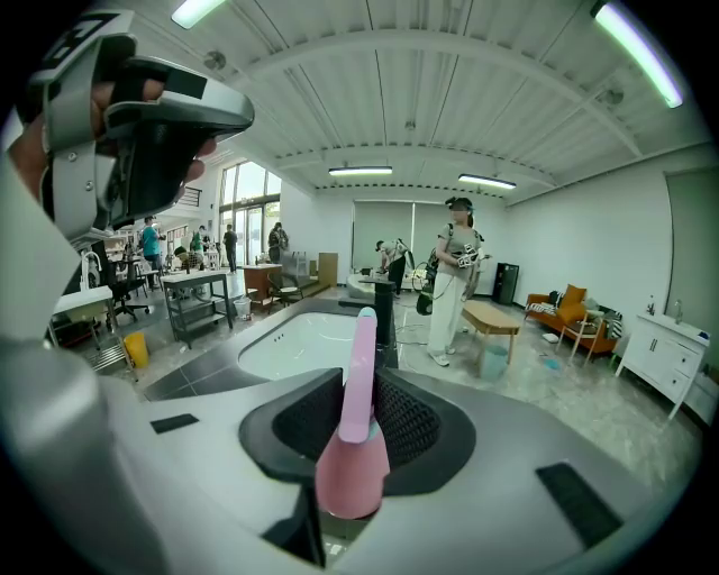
**Question:** Distance of the spot at <264, 216> from the lens? Tell me briefly.
**Answer:** That's 5.00 metres.

**Question:** Okay, the spot at <429, 363> versus the spot at <409, 206>: which one's closer to the camera? Tell me briefly.
**Answer:** The spot at <429, 363>.

**Question:** The spot at <375, 259> — depth? Tell me briefly.
**Answer:** Depth: 4.99 metres.

**Question:** Could you estimate how far the spot at <390, 204> is from the camera? Tell me briefly.
**Answer:** The depth is 4.53 metres.

**Question:** So how far away from us is the spot at <321, 240> in this picture? Tell me briefly.
**Answer:** Looks like 4.91 metres.

**Question:** Estimate depth: the spot at <319, 189>. Tell me briefly.
**Answer:** It's 4.53 metres away.

